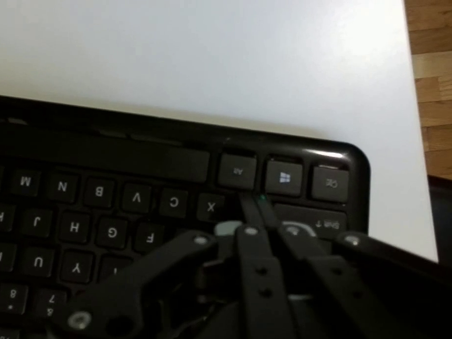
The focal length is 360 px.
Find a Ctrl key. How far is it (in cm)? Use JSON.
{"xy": [330, 184], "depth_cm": 18.2}
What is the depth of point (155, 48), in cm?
20.5
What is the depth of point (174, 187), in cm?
18.3
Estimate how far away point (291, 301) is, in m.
0.095
